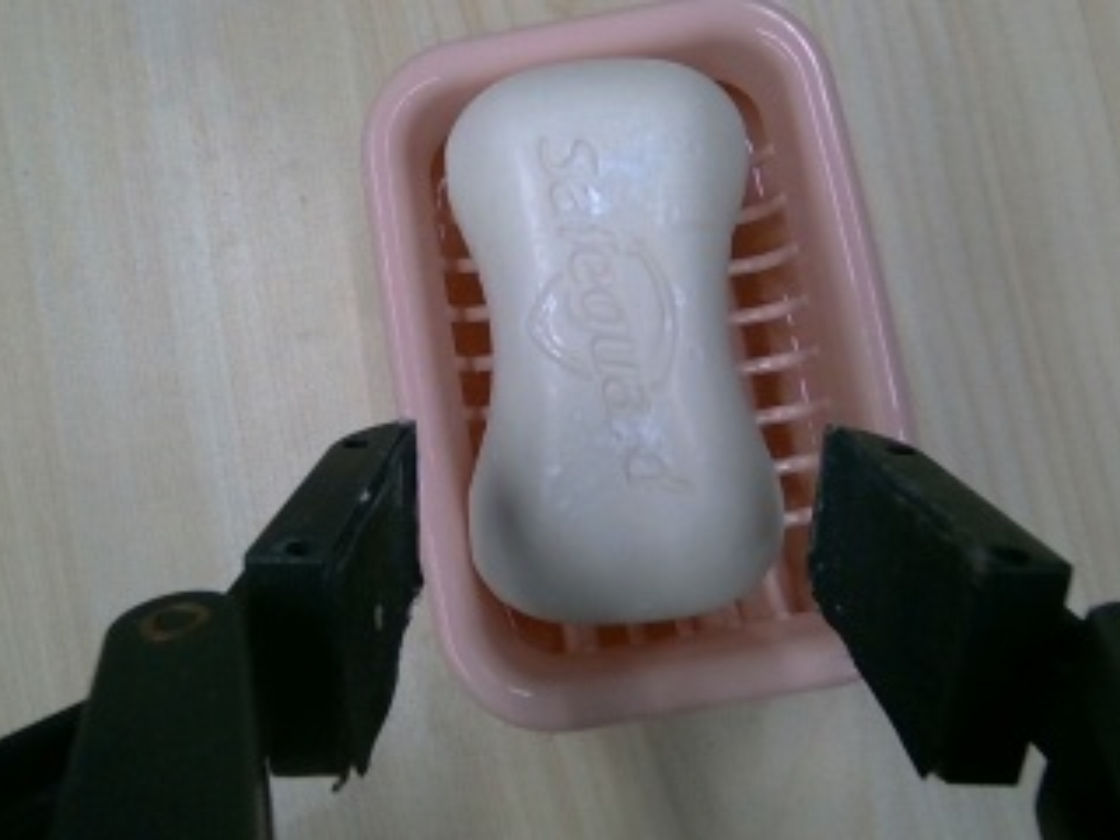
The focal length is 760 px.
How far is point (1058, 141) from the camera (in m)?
0.165
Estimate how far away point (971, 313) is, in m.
0.163
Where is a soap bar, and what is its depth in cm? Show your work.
Position in the image: (628, 505)
Edge pixels: (596, 60), (633, 619)
Apparent size = sqrt((633 - 596)^2 + (619 - 60)^2) = 560 px
Real size ≈ 9.0 cm
Distance = focal length * real size / apparent size = 760 * 9.0 / 560 = 12.2 cm
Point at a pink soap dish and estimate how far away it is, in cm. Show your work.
Position in the image: (561, 677)
Edge pixels: (401, 401), (888, 323)
Apparent size = sqrt((888 - 401)^2 + (401 - 323)^2) = 493 px
Real size ≈ 8.7 cm
Distance = focal length * real size / apparent size = 760 * 8.7 / 493 = 13.4 cm
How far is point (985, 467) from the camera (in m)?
0.160
